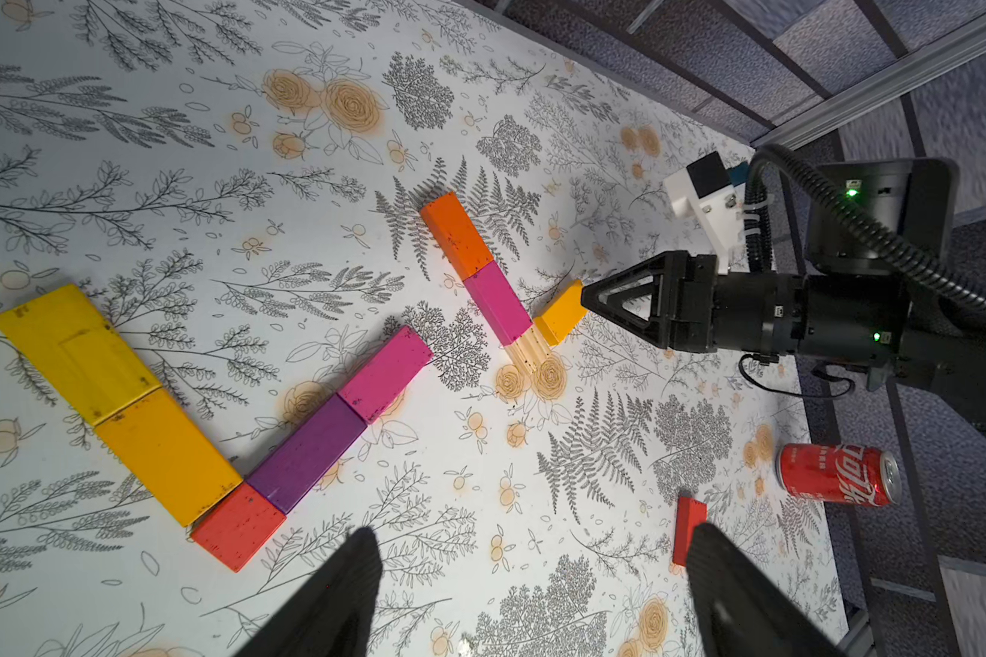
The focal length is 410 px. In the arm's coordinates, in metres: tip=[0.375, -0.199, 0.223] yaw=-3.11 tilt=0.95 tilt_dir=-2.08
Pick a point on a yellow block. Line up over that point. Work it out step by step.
Yellow block: at (76, 352)
Spot straight below the gripper: (342, 484)
Error right in the picture ~ -0.126 m
Error up in the picture ~ 0.061 m
Picture right, in the arm's axes = (cos(yaw), sin(yaw)) = (cos(-3.11), sin(-3.11)) = (-1.000, -0.032)
Picture up, in the arm's axes = (-sin(yaw), cos(yaw)) = (0.032, -1.000)
Move = error right * picture right + error up * picture up = -0.126 * (-1.000, -0.032) + 0.061 * (0.032, -1.000) = (0.128, -0.057) m
New position = tip + move = (0.375, -0.199) + (0.128, -0.057) = (0.503, -0.256) m
Length of the move = sqrt(0.128**2 + (-0.057)**2) = 0.140 m
Lined up to begin with (within 0.02 m)? 0.140 >= 0.02, so no
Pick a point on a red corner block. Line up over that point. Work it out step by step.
Red corner block: at (238, 526)
Spot straight below the gripper: (342, 484)
Error right in the picture ~ -0.052 m
Error up in the picture ~ -0.015 m
Picture right, in the arm's axes = (cos(yaw), sin(yaw)) = (cos(-3.11), sin(-3.11)) = (-1.000, -0.032)
Picture up, in the arm's axes = (-sin(yaw), cos(yaw)) = (0.032, -1.000)
Move = error right * picture right + error up * picture up = -0.052 * (-1.000, -0.032) + (-0.015) * (0.032, -1.000) = (0.052, 0.017) m
New position = tip + move = (0.375, -0.199) + (0.052, 0.017) = (0.427, -0.182) m
Length of the move = sqrt(0.052**2 + 0.017**2) = 0.055 m
Lined up to begin with (within 0.02 m)? 0.055 >= 0.02, so no
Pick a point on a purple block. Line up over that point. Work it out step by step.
Purple block: at (307, 451)
Spot straight below the gripper: (342, 484)
Error right in the picture ~ -0.024 m
Error up in the picture ~ 0.019 m
Picture right, in the arm's axes = (cos(yaw), sin(yaw)) = (cos(-3.11), sin(-3.11)) = (-1.000, -0.032)
Picture up, in the arm's axes = (-sin(yaw), cos(yaw)) = (0.032, -1.000)
Move = error right * picture right + error up * picture up = -0.024 * (-1.000, -0.032) + 0.019 * (0.032, -1.000) = (0.025, -0.018) m
New position = tip + move = (0.375, -0.199) + (0.025, -0.018) = (0.400, -0.217) m
Length of the move = sqrt(0.025**2 + (-0.018)**2) = 0.031 m
Lined up to begin with (within 0.02 m)? 0.031 >= 0.02, so no
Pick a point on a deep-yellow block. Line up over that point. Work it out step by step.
Deep-yellow block: at (166, 454)
Spot straight below the gripper: (342, 484)
Error right in the picture ~ -0.086 m
Error up in the picture ~ 0.018 m
Picture right, in the arm's axes = (cos(yaw), sin(yaw)) = (cos(-3.11), sin(-3.11)) = (-1.000, -0.032)
Picture up, in the arm's axes = (-sin(yaw), cos(yaw)) = (0.032, -1.000)
Move = error right * picture right + error up * picture up = -0.086 * (-1.000, -0.032) + 0.018 * (0.032, -1.000) = (0.087, -0.015) m
New position = tip + move = (0.375, -0.199) + (0.087, -0.015) = (0.462, -0.214) m
Length of the move = sqrt(0.087**2 + (-0.015)**2) = 0.088 m
Lined up to begin with (within 0.02 m)? 0.088 >= 0.02, so no
